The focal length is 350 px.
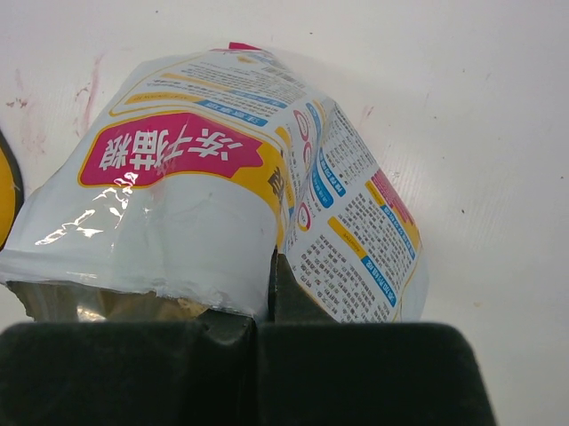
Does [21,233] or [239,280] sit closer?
[239,280]

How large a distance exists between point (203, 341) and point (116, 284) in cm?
8.3

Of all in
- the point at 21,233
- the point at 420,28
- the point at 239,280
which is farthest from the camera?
the point at 420,28

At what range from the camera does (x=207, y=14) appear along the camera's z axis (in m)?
0.398

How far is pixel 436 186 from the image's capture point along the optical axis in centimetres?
40.1

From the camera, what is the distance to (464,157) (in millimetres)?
398

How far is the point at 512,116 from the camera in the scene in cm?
39.4

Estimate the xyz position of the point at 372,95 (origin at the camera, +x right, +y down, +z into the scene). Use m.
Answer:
(0.097, -0.137, 0.398)

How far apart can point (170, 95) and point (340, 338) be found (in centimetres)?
16.3

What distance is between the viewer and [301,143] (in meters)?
0.184

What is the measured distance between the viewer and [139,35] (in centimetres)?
40.2

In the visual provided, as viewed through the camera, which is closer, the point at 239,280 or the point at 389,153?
the point at 239,280

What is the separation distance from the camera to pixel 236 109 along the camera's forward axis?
0.534ft

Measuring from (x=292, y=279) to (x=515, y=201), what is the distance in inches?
15.31

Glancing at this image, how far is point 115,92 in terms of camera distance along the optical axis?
407mm

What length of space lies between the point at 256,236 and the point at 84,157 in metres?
0.088

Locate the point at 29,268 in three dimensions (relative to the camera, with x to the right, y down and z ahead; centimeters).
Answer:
(-9.2, 1.9, 12.3)

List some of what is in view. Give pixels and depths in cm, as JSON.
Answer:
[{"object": "bag", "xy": [222, 169], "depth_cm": 12.9}]
